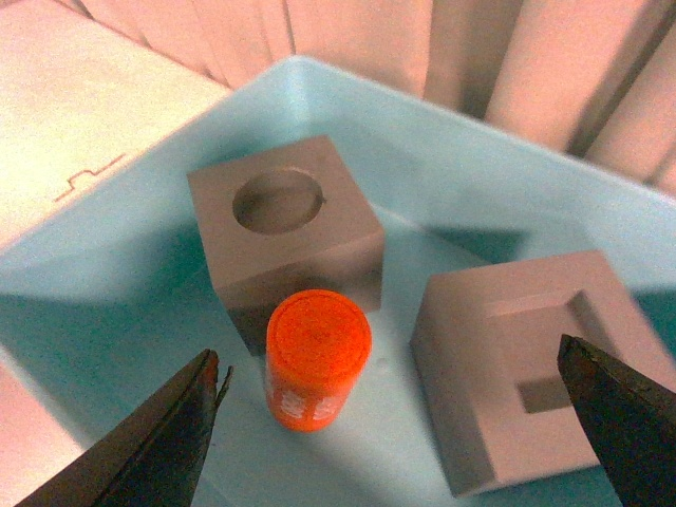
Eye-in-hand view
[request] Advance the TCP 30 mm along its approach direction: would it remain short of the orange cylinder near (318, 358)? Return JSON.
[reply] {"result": true}
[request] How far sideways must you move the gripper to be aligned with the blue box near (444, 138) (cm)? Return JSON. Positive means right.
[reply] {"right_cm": 5.7}
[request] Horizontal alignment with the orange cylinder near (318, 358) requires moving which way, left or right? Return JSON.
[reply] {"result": "left"}
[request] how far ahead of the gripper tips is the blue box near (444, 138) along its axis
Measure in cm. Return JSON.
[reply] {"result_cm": 18.6}
